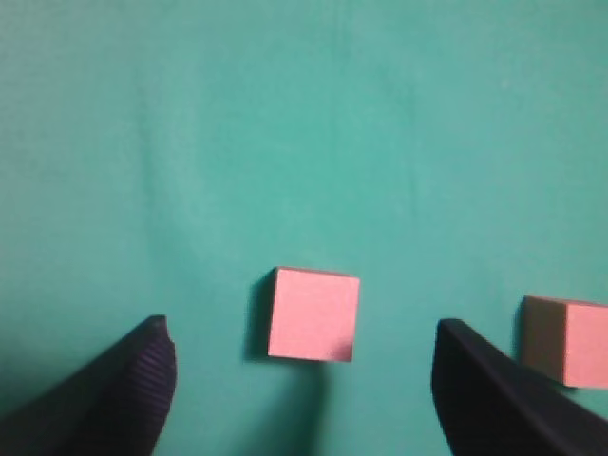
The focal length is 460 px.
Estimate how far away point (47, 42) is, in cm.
18.7
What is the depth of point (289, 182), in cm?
19.1
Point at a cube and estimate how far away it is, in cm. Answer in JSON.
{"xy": [313, 314], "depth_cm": 15.8}
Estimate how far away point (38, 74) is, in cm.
18.6
